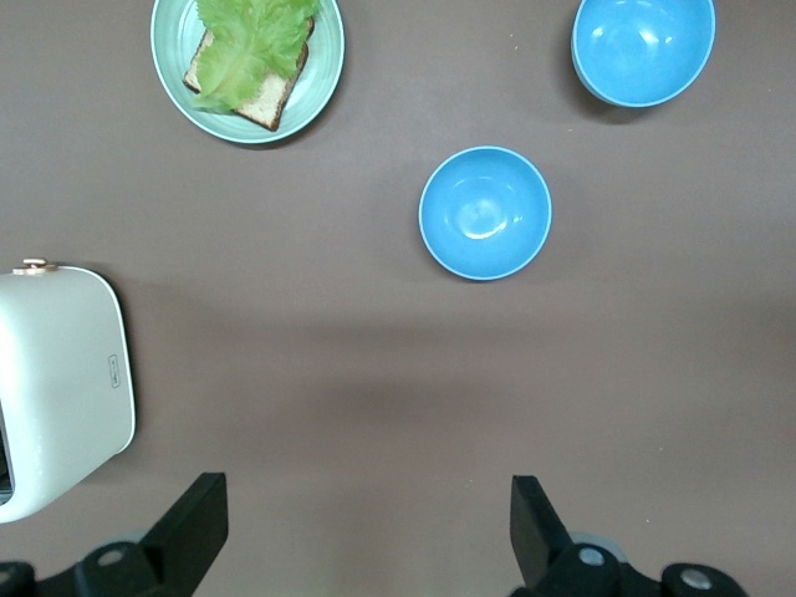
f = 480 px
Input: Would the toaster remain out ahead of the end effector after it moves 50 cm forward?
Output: No.
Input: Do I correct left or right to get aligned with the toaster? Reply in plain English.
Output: The answer is left.
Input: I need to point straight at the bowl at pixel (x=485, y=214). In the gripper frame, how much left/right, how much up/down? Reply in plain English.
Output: It's 10.1 cm right and 12.7 cm up in the gripper's frame.
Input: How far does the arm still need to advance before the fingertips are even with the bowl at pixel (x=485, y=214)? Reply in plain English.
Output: 37.4 cm in the pointing direction.
